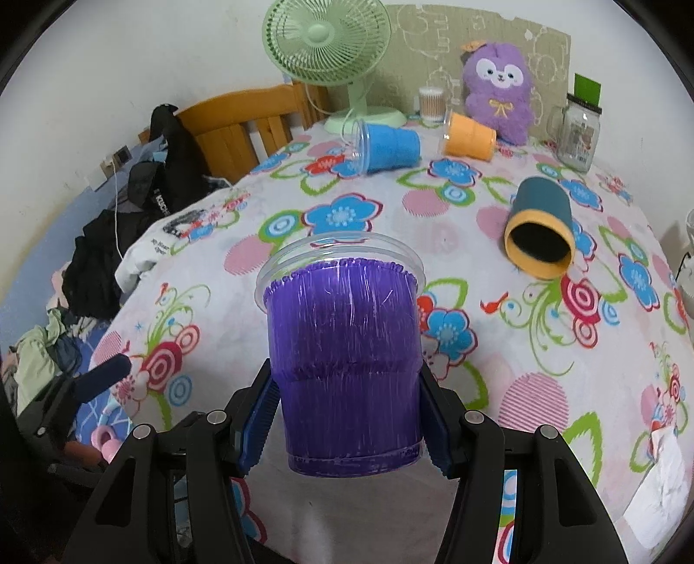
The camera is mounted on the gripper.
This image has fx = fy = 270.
Operator: Answer false or true: the purple cup at pixel (345, 360) is to the left of the orange cup at pixel (471, 136).
Robot: true
Operator: If this photo were flipped left to right, would the purple cup at pixel (345, 360) appear to the right or left of the orange cup at pixel (471, 136)?
Robot: right
Operator: Reading the picture as a north-up map, is the purple cup at pixel (345, 360) further south than the blue cup at pixel (385, 144)?
Robot: yes
Operator: With depth measured from the camera, does `depth(the purple cup at pixel (345, 360)) < depth(the orange cup at pixel (471, 136))` hold?
Robot: yes
